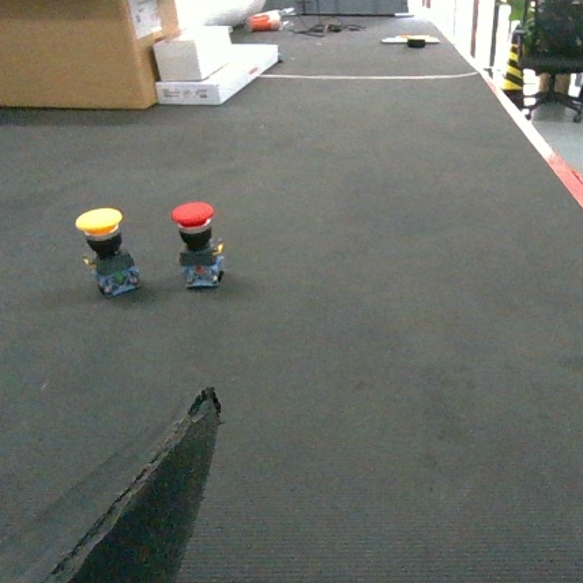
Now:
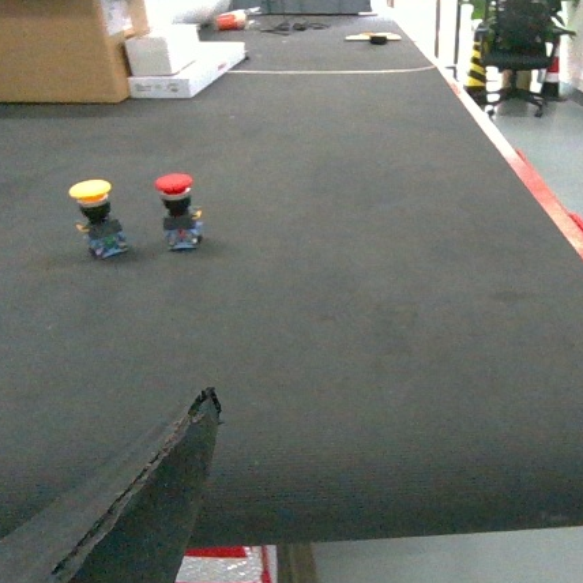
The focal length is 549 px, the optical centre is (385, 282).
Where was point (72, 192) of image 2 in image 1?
[80, 223]
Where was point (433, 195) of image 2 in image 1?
[483, 224]
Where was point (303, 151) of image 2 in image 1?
[337, 168]
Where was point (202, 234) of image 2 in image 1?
[223, 270]
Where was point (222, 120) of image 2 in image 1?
[252, 130]
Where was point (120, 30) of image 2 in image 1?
[149, 33]
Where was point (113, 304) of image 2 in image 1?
[118, 357]
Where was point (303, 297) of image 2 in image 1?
[337, 355]
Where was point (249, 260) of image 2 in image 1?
[276, 304]
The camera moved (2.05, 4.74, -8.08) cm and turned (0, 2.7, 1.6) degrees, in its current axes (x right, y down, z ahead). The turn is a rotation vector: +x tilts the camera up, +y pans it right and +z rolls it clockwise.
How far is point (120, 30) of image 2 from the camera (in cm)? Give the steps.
Match in image 1: (149, 33)
Lens distortion: small
With the camera's turn undone = (149, 33) rotated by (0, -2.7, -1.6) degrees = (111, 35)
Shift in x = 111 - 120 = -9 px, too small to triangulate
Depth by eye: about 117.7 cm
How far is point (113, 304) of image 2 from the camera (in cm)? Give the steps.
Match in image 1: (118, 357)
Lens distortion: small
With the camera's turn undone = (118, 357) rotated by (0, -2.7, -1.6) degrees = (88, 367)
Shift in y = 367 - 304 = 63 px
Pixels from centre = 367 - 282 = 85 px
Depth = (focal length * move down - pixels from centre * move ahead) / shift = (549 * 4.74 - 85 * (-8.08)) / 63 = (2602.26 - (-686.8)) / 63 = 3289.06 / 63 = 52.2 cm
